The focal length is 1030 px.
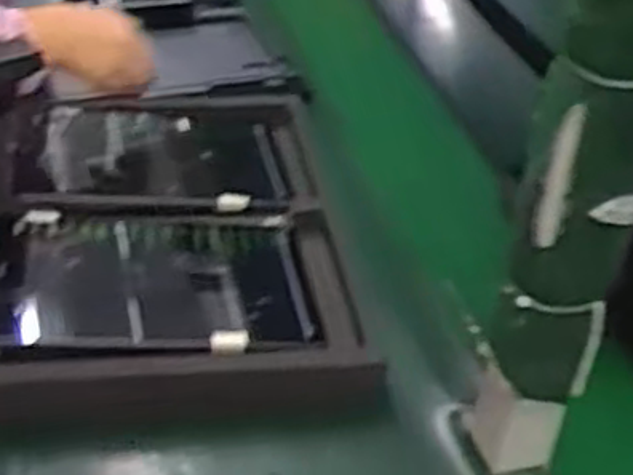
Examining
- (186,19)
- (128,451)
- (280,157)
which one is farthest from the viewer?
(186,19)

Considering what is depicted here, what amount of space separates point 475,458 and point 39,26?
50.8cm

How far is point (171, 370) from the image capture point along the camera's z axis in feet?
2.370

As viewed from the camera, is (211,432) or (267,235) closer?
(211,432)

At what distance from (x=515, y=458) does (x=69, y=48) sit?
0.508 m

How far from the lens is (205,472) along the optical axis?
0.688m

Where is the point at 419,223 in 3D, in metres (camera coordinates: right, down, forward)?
(0.097, -0.014, 0.978)

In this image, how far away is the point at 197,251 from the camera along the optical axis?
843mm

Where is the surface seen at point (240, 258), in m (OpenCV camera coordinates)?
(-0.063, 0.017, 0.859)

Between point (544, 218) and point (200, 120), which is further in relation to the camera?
point (200, 120)

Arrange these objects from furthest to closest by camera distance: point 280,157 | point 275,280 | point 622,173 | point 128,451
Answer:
point 280,157
point 275,280
point 128,451
point 622,173

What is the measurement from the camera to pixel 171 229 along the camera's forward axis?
88.5cm

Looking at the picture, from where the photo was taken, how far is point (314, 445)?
2.319 feet

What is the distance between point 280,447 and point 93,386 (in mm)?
134

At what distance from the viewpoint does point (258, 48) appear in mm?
1207

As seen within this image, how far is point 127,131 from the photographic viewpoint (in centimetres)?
101.8

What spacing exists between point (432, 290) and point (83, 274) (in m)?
0.297

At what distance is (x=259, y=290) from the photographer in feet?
2.716

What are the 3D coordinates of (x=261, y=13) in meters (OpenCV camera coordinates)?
(-0.069, -0.280, 1.295)

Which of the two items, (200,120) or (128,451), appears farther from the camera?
(200,120)

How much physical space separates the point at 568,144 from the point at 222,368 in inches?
11.90

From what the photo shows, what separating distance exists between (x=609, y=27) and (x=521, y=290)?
0.556 ft

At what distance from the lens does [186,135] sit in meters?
1.023
